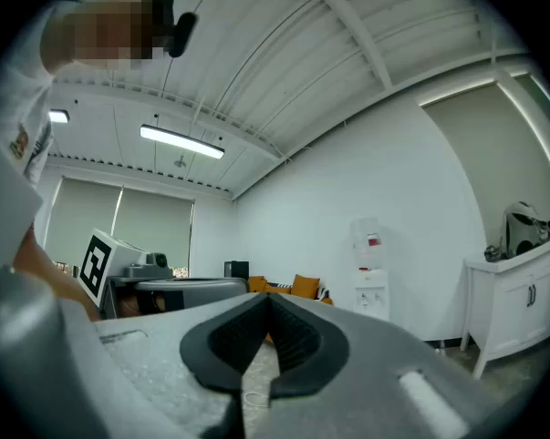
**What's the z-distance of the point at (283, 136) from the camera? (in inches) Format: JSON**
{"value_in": 83.4}

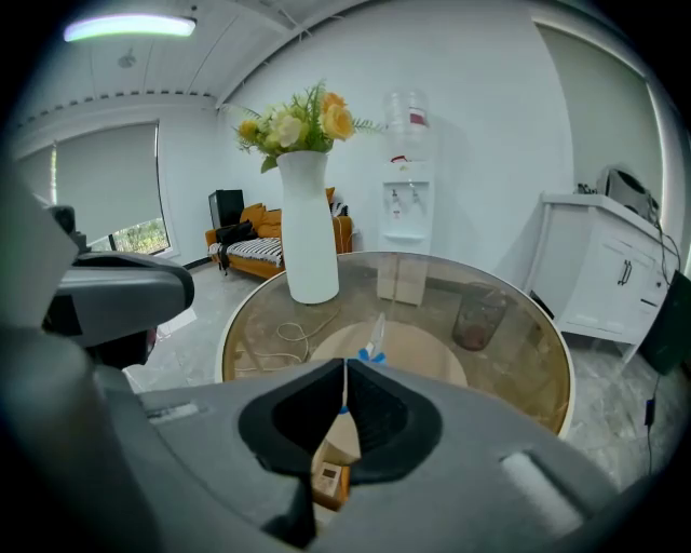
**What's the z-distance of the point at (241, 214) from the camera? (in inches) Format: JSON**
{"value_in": 80.9}

